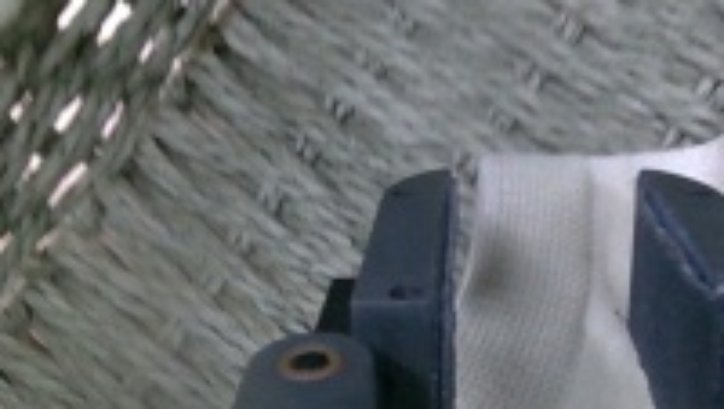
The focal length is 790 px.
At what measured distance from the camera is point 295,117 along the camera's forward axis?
146 millimetres

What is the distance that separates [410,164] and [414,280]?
0.06 metres

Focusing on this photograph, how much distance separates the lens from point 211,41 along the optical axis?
0.492ft

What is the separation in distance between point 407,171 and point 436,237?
2.16 inches

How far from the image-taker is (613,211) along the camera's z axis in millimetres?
109

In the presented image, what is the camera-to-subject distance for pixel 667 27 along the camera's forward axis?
126 mm

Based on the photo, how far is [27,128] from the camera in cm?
12.8

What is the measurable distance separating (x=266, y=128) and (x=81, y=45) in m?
0.03

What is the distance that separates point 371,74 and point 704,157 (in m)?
0.06

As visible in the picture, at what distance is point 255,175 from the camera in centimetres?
14.7

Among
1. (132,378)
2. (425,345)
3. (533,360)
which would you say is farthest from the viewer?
(132,378)

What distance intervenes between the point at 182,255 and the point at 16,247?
28mm

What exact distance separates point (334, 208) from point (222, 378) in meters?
0.04

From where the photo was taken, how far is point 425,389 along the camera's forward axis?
74mm

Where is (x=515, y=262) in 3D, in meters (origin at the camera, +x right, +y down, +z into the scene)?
(0.022, 0.008, 0.108)

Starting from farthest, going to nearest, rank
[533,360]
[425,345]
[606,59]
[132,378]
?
[132,378] → [606,59] → [533,360] → [425,345]

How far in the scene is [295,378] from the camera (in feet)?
0.23

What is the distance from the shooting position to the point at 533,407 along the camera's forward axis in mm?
103

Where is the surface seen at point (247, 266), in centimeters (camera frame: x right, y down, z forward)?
(-2.0, 1.1, 14.6)

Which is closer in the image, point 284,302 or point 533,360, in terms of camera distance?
point 533,360

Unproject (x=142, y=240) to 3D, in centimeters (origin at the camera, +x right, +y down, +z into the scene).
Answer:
(-4.0, 0.7, 15.3)

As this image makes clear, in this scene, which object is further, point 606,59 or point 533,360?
point 606,59
